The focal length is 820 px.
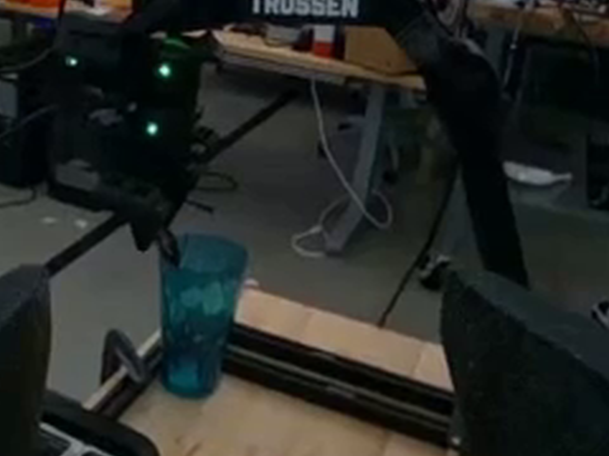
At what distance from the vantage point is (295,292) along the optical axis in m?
2.879

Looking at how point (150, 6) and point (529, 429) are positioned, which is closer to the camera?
point (529, 429)

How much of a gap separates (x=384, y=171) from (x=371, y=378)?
2867mm

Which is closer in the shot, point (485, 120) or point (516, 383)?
point (516, 383)

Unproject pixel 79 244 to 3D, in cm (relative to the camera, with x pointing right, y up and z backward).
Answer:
(-83.3, -6.2, -296.9)

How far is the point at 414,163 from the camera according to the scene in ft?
12.812

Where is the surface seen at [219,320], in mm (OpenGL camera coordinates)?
(-89, -93, -840)

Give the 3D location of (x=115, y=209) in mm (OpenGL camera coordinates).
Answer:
(-169, 17, -719)

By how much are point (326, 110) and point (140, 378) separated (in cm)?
373.4

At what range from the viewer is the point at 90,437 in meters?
0.566

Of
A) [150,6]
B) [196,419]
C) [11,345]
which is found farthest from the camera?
[196,419]

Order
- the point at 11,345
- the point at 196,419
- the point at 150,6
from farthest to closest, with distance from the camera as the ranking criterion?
the point at 196,419 → the point at 150,6 → the point at 11,345

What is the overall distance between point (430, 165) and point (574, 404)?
3.857 m

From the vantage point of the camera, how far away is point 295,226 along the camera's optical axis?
11.135 ft

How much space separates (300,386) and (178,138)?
32.1 cm

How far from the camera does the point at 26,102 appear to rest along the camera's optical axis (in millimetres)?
3171

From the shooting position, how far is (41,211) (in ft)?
10.364

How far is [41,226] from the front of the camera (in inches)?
120.12

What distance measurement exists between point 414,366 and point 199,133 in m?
0.388

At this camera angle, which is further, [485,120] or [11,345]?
[485,120]

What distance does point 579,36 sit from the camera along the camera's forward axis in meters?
2.576

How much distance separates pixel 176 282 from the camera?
2.675 feet

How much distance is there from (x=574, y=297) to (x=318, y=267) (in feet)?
3.024
